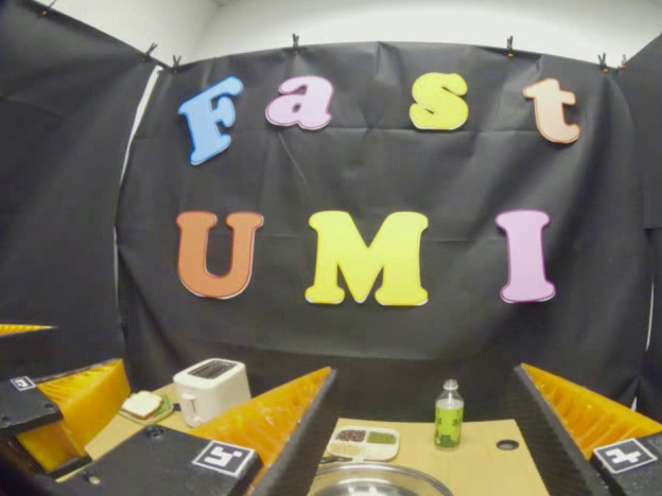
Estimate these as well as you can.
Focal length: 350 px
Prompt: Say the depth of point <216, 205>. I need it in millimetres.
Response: It's about 1078 mm away.

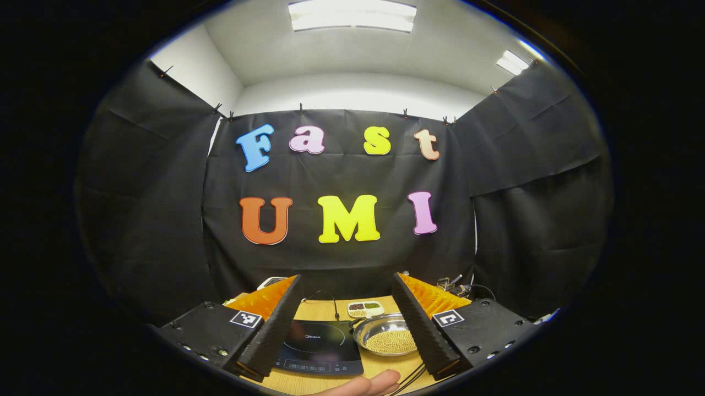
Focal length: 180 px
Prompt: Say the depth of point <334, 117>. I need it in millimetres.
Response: It's about 1079 mm away.

